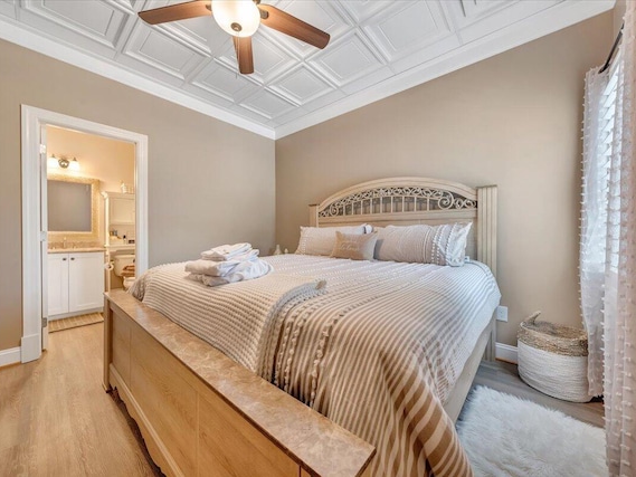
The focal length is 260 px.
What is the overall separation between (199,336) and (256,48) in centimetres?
253

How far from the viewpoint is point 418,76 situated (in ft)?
8.90

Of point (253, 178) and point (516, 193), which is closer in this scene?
point (516, 193)

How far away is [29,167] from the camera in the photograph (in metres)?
2.16

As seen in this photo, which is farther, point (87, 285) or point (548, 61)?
point (87, 285)

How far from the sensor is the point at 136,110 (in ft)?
9.12

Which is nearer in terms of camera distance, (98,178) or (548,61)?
(548,61)

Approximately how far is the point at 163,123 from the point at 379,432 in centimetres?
355

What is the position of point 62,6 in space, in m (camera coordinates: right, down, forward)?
(-1.95, -1.77, 1.94)

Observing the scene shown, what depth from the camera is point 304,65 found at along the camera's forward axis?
2.66 meters

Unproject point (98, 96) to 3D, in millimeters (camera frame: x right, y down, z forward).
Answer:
(-2168, -1407, 2532)

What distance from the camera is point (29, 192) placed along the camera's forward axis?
2.16m

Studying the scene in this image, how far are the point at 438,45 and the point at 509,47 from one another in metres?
0.56

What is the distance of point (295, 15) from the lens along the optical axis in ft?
6.77

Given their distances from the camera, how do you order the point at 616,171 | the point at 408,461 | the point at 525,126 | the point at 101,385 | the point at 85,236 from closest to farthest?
the point at 408,461 → the point at 616,171 → the point at 101,385 → the point at 525,126 → the point at 85,236

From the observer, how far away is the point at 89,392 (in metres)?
1.72

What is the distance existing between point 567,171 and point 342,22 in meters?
2.10

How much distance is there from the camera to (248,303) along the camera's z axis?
1035 mm

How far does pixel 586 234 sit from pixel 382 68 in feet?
7.51

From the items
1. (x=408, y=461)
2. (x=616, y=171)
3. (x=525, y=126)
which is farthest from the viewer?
(x=525, y=126)

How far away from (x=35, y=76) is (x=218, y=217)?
6.72 ft

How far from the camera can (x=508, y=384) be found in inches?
71.8

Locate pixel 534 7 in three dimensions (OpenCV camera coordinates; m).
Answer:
(1.66, -1.77, 2.00)
